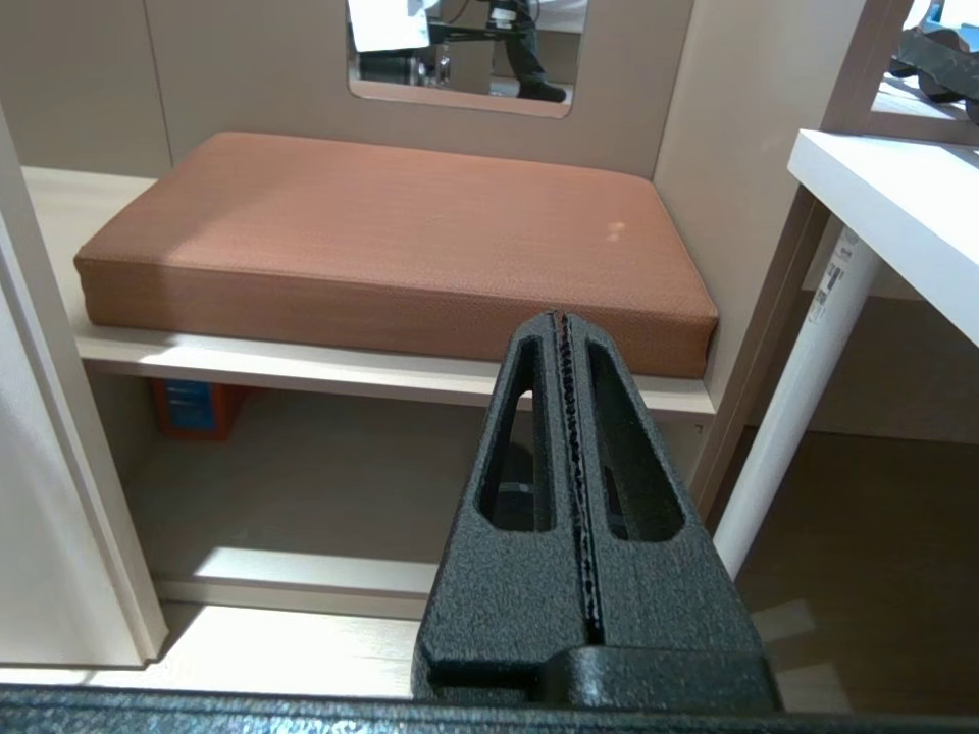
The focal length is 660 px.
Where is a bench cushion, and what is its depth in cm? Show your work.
Pixel: (391, 234)
Endpoints: (108, 223), (700, 277)
Size in pixels = sqrt((700 - 108)^2 + (277 - 223)^2) = 594 px
Actual size: about 65.7 cm
Depth = focal length * actual size / size in pixels = 660 * 65.7 / 594 = 73.0 cm
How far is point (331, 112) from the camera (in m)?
0.995
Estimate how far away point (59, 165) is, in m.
1.042
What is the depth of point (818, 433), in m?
1.312
